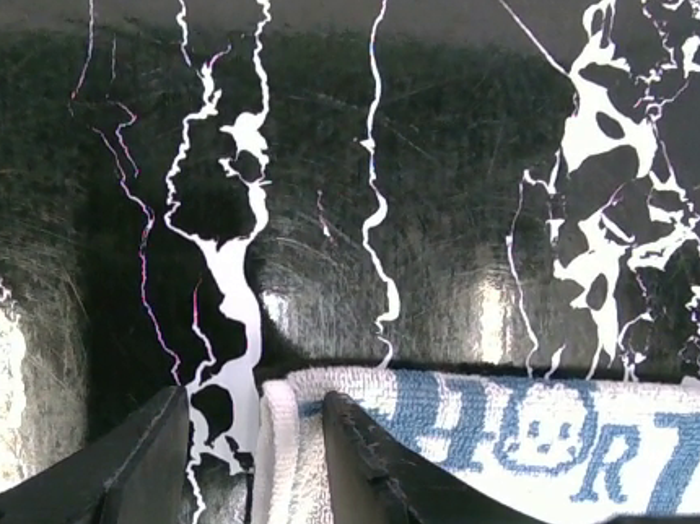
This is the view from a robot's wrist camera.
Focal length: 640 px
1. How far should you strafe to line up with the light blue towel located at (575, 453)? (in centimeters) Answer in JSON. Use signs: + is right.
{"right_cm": 8.2}
